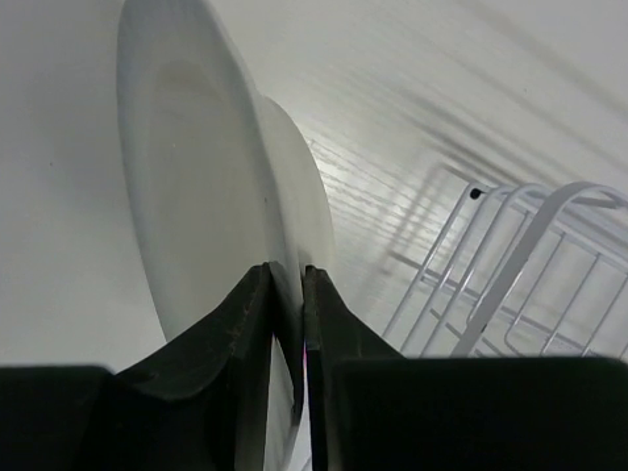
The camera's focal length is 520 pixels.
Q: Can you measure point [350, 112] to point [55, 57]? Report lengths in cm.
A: About 15.5 centimeters apart.
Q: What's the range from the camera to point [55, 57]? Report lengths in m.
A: 0.250 meters or so.
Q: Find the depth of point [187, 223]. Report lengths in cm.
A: Its depth is about 23.0 centimeters.
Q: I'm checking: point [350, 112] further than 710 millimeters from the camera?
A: no
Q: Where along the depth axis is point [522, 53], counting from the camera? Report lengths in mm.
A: Approximately 296 millimeters.
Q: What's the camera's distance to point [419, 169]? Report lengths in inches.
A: The camera is 12.0 inches from point [419, 169].
